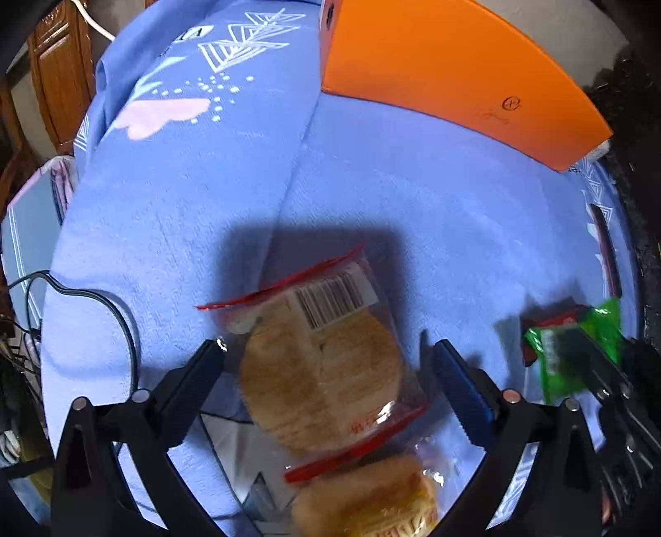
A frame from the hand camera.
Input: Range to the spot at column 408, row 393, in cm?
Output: 11.7cm
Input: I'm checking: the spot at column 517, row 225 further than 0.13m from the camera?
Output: Yes
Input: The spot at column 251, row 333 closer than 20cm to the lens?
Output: Yes
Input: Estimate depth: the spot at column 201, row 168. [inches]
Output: 5.2in
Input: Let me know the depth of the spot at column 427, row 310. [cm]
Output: 13.3cm
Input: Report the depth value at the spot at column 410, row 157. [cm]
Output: 16.1cm
